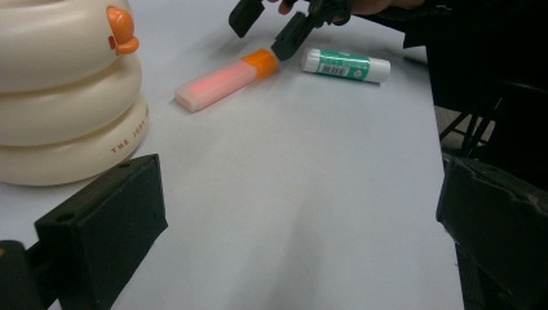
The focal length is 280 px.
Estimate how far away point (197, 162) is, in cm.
19.9
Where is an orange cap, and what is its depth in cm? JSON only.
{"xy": [261, 60], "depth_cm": 28.4}
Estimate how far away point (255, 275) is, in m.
0.153
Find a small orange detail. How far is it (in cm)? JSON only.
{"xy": [120, 21], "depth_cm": 13.4}
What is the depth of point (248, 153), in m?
0.215
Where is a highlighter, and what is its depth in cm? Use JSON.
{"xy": [210, 87], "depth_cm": 24.1}
